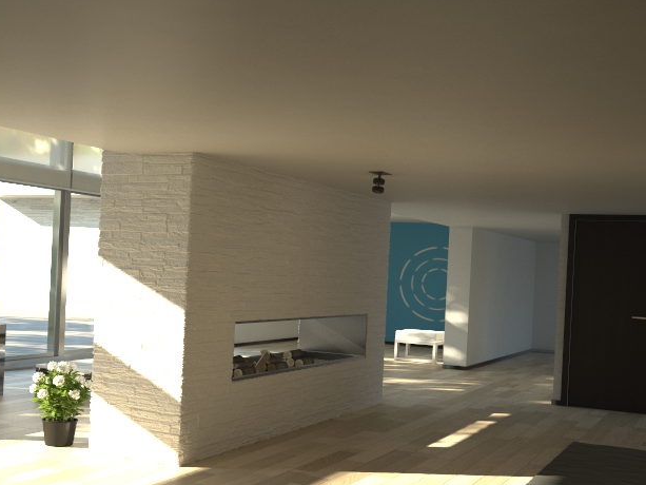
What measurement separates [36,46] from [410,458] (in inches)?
169

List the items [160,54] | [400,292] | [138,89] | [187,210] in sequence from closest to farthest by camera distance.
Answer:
[160,54] → [138,89] → [187,210] → [400,292]

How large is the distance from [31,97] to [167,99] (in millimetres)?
615

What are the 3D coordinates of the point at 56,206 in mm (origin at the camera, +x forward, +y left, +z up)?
(10751, 3121, 429)

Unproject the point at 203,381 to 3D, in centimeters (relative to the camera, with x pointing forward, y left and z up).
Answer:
(595, 77, -89)

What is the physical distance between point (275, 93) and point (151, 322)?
2.51 m

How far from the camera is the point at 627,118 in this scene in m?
4.07

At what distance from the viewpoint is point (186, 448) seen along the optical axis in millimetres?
5769

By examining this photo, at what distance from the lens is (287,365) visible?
25.3 feet

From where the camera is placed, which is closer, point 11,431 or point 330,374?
point 11,431

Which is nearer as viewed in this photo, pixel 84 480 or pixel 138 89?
pixel 138 89

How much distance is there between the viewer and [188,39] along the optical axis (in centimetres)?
291

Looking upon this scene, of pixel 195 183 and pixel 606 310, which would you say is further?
pixel 606 310

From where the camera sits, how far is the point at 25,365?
10256mm

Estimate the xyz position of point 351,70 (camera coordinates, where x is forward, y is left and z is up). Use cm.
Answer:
(328, -10, 60)

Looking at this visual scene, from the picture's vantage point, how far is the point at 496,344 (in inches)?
571

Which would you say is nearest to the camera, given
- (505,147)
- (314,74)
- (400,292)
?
(314,74)

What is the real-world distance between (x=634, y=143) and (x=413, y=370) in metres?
8.00

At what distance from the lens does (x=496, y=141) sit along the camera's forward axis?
16.0ft

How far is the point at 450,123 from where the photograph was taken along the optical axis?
4.36 meters

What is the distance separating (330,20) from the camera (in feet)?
8.68

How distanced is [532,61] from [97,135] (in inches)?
112

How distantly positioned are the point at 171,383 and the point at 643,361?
5.53 m
